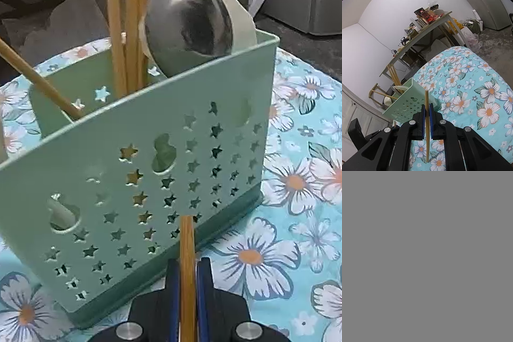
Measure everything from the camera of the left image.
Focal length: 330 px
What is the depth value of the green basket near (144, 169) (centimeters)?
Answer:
16.4 centimeters.
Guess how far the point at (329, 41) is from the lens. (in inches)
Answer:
68.7 inches.
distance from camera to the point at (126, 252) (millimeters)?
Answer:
193 millimeters.
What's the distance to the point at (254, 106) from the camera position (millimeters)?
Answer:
194 millimeters.
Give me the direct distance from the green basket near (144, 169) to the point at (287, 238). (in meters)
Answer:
0.133 meters.
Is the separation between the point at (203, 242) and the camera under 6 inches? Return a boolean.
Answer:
False
